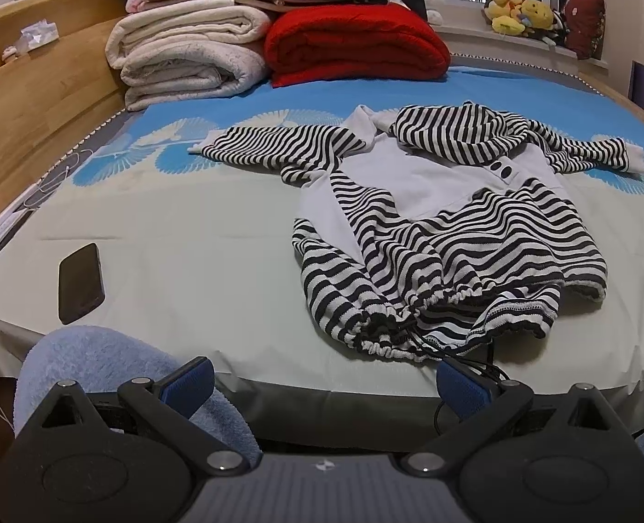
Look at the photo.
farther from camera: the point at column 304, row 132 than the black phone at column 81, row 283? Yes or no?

yes

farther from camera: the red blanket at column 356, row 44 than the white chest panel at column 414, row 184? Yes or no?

yes

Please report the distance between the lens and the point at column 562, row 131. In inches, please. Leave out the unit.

25.9

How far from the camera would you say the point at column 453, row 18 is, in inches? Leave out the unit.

48.4

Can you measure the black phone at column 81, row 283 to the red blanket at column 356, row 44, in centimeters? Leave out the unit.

93.2

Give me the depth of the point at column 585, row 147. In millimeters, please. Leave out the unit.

546

